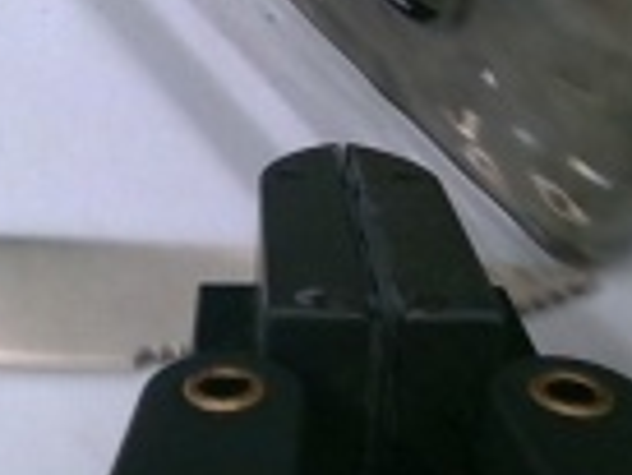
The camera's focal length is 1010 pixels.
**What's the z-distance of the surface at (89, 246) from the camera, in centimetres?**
About 16 centimetres.

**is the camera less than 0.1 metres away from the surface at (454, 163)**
No.

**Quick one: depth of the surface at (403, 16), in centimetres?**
About 15 centimetres.

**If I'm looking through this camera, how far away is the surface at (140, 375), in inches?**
About 6 inches.

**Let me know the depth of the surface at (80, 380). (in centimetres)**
About 16 centimetres.

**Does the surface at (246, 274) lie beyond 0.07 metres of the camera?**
Yes.

